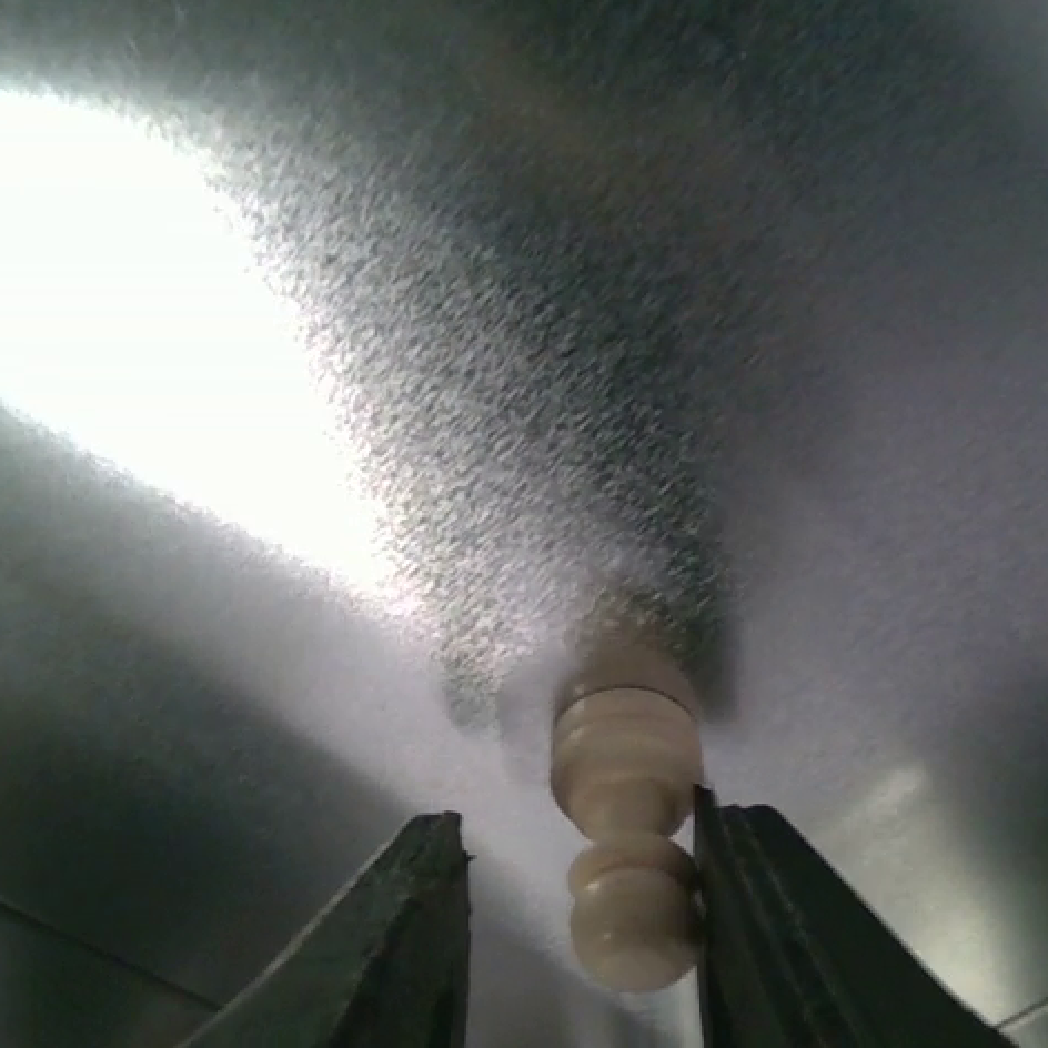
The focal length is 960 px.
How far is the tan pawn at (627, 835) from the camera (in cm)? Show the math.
Physical size ≈ 3.3 cm
Endpoints: (627, 667), (627, 991)
Size in pixels = 991 − 667 = 324 px
Depth = focal length × physical size ÷ size in pixels = 960 × 3.3 ÷ 324 = 9.8 cm
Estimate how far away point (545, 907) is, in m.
0.122
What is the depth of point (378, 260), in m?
0.082
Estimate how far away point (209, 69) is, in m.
0.074
